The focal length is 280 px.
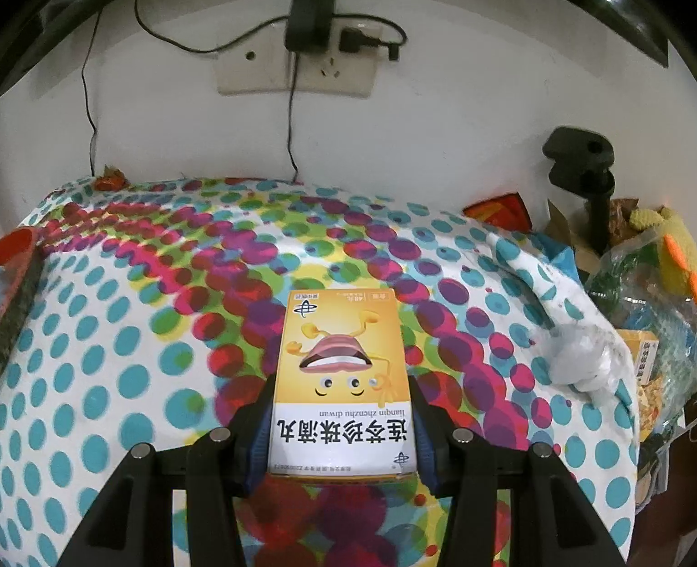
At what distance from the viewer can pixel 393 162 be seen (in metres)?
0.290

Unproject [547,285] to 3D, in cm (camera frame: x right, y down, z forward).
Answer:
(16.7, -0.2, 19.2)

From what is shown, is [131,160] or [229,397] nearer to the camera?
[229,397]

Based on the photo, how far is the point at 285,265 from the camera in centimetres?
21.3

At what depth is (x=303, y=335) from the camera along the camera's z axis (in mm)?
115

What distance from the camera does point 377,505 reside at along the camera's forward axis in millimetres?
100

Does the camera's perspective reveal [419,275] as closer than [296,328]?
No

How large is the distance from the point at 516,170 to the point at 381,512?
0.345 m

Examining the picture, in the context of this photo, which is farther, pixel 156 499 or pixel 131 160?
pixel 131 160

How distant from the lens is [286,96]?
0.246 m

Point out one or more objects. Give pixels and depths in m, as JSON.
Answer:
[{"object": "yellow box", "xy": [340, 382], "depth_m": 0.099}]

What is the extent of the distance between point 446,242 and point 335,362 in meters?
0.202

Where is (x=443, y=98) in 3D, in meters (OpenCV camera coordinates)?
(0.098, -0.192, 0.230)

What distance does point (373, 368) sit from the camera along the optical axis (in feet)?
0.338

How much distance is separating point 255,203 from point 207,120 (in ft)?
0.441

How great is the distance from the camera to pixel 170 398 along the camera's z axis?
125 mm

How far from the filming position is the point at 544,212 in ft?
0.957

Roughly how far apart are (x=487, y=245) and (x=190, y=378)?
292mm
